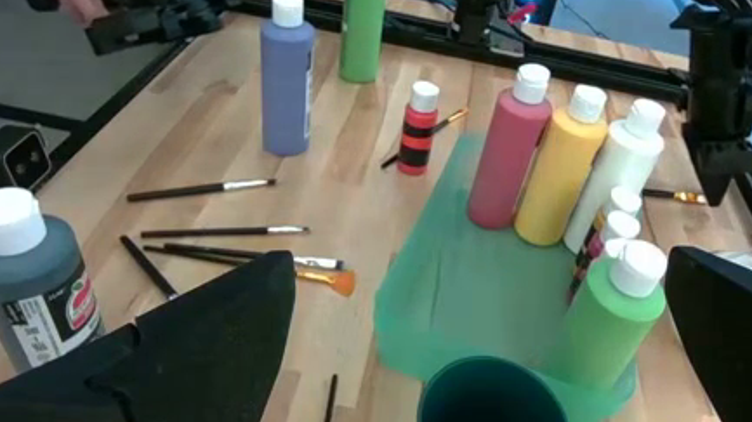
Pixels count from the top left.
Listing them right to left as the camera sees them, which should I name first, the purple bottle at x=289, y=35 or the pink paint bottle at x=523, y=110?
the pink paint bottle
If this photo were printed on thin paper and viewed through the back against a light, would the pink paint bottle at x=523, y=110 appear to the right or left of the purple bottle at x=289, y=35?
left
Would rotating the camera to the left push the yellow bottle at x=573, y=136 further from the centre of view?
yes
